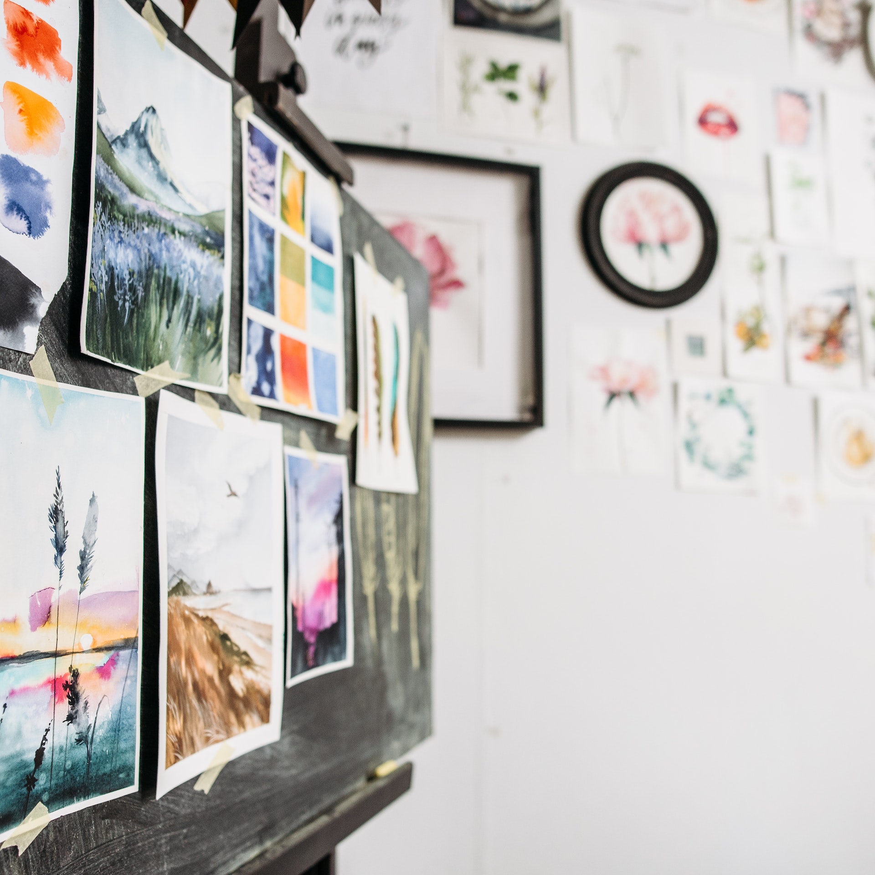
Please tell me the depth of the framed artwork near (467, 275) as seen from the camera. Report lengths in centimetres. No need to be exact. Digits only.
173
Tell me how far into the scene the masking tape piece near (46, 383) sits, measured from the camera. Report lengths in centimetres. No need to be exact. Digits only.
78
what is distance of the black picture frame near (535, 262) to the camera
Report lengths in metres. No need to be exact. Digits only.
1.73
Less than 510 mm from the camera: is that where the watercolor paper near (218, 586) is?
no
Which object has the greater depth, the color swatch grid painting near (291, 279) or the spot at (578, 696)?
spot at (578, 696)
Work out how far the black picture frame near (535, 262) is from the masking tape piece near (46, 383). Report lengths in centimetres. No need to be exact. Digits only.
107
